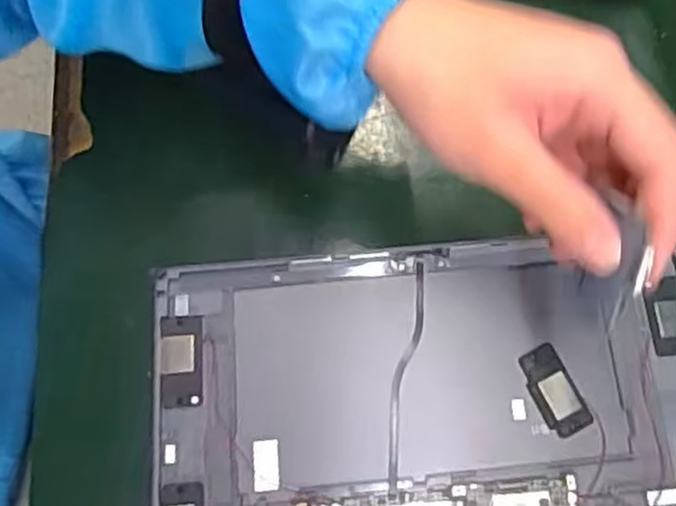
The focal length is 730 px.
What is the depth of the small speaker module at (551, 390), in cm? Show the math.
Opposite edges: (530, 350), (578, 433)
Real size ≈ 4.5 cm
Apparent size = √((578 - 530)² + (433 - 350)²) = 96 px
Depth = focal length · real size / apparent size = 730 · 4.5 / 96 = 34.2 cm
